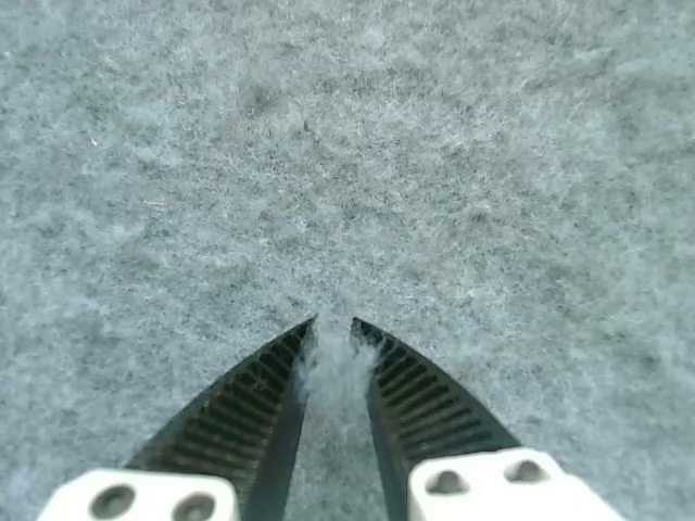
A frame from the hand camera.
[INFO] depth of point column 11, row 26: 6 inches
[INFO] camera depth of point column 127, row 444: 5 inches
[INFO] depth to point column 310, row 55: 6 inches
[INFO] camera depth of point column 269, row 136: 6 inches
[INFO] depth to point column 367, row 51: 6 inches
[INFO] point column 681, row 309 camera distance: 5 inches
